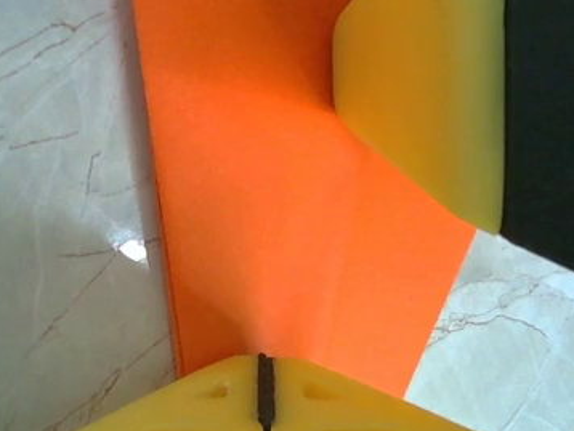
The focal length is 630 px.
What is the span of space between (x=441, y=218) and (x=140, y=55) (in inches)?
2.77

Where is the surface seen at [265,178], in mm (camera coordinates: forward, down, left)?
(91, -5, 3)

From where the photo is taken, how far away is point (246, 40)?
8.4 centimetres

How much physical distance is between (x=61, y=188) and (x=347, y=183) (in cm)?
4.7

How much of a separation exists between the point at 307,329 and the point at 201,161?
0.118 ft

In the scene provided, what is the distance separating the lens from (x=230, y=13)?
82mm

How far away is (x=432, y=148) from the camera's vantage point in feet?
0.23

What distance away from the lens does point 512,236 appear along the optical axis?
6.5 cm

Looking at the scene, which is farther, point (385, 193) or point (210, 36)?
point (385, 193)

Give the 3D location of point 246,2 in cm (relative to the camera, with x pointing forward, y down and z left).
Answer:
(8.3, -2.9, 0.6)

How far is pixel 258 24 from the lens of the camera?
8.5cm

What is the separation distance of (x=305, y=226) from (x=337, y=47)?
2.8 cm

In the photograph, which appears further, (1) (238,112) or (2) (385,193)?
(2) (385,193)

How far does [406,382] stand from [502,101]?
82 millimetres

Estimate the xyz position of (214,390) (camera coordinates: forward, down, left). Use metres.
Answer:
(0.082, 0.022, 0.009)

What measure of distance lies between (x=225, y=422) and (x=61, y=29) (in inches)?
1.90

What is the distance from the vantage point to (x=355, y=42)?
84 millimetres

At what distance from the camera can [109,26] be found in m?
0.07

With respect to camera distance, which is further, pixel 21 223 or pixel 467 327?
pixel 467 327

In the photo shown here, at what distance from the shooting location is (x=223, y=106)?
84mm

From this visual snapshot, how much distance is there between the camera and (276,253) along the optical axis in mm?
96

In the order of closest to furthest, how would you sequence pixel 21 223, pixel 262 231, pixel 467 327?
pixel 21 223 → pixel 262 231 → pixel 467 327

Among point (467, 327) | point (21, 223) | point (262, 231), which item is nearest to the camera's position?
point (21, 223)
